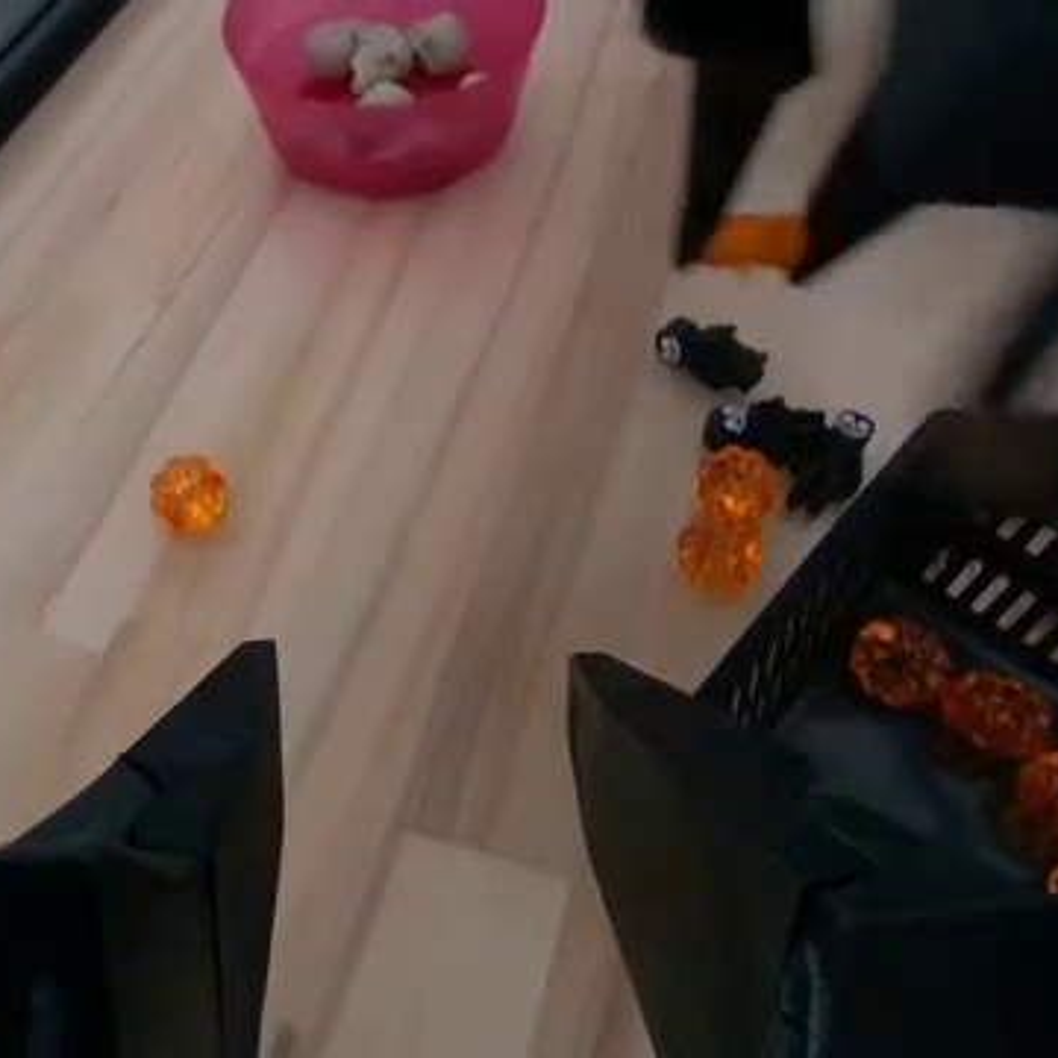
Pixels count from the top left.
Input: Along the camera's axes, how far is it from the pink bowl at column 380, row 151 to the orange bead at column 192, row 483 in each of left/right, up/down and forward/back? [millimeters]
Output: left 54 millimetres / down 123 millimetres / back 61 millimetres
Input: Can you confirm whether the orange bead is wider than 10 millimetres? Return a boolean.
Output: true
